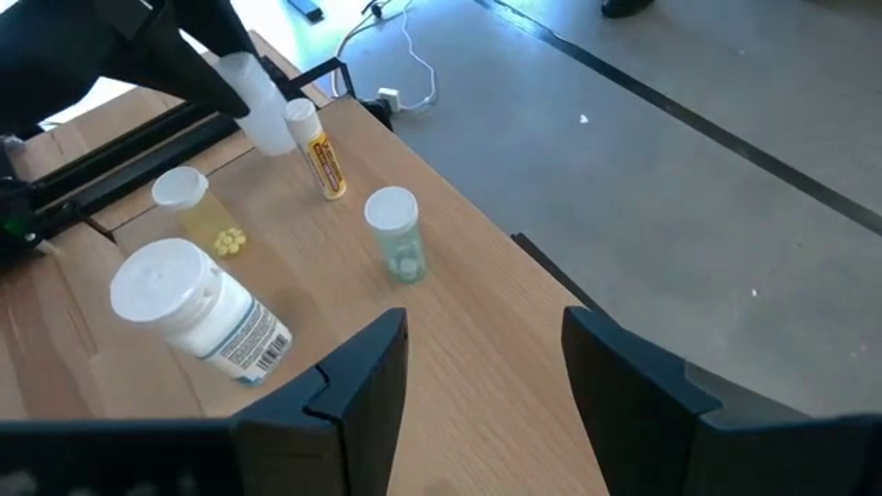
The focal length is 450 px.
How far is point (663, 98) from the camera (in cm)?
172.1
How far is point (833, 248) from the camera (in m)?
1.341
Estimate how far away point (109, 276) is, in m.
0.462
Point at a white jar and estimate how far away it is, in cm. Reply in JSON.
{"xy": [175, 295], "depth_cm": 17.8}
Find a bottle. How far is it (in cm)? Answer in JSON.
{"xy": [301, 116], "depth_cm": 24.6}
